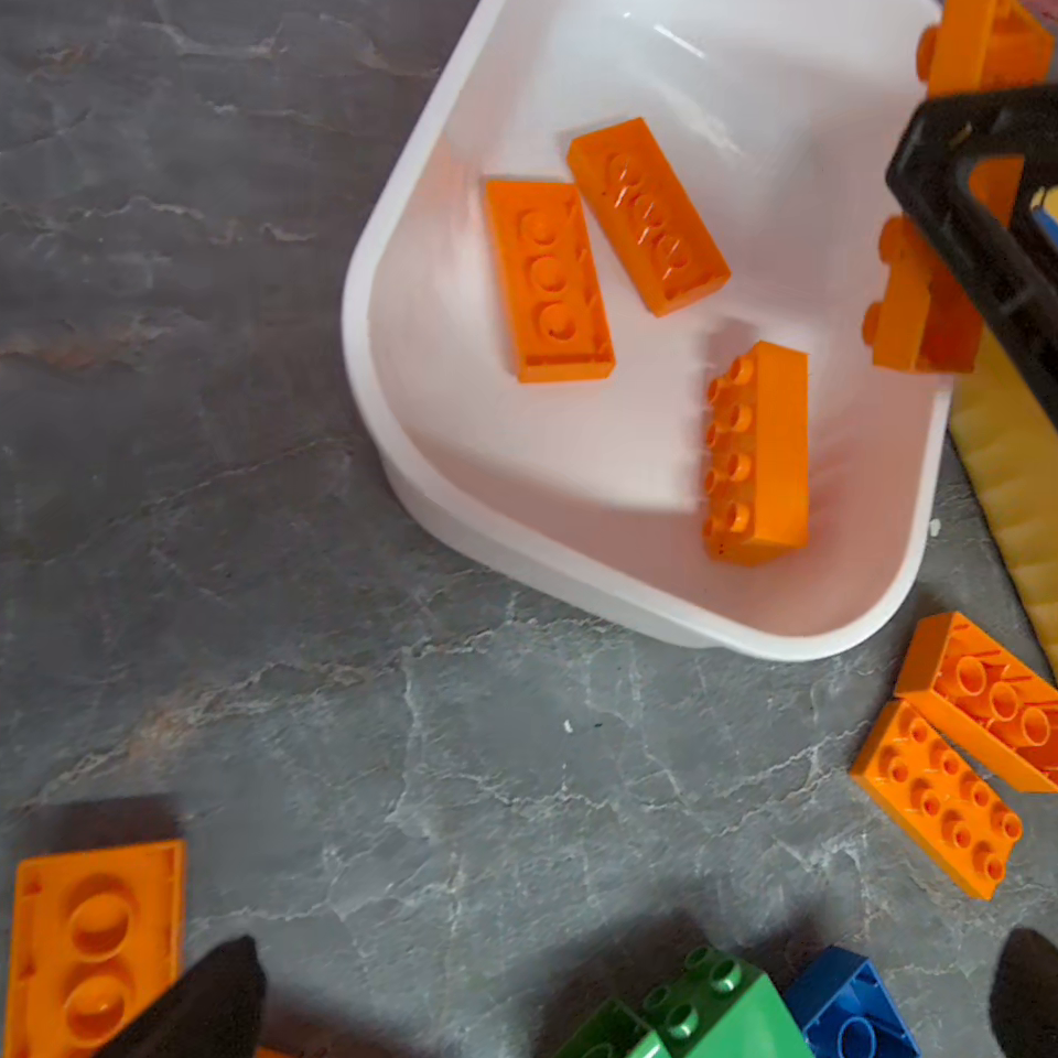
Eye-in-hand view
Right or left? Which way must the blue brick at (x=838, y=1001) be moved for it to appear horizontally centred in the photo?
left
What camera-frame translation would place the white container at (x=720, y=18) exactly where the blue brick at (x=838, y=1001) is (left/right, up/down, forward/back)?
right by 2.8 centimeters, down by 32.1 centimeters, back by 6.4 centimeters
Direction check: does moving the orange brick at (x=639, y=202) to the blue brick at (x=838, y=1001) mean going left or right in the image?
right
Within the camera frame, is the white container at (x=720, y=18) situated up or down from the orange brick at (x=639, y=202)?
up
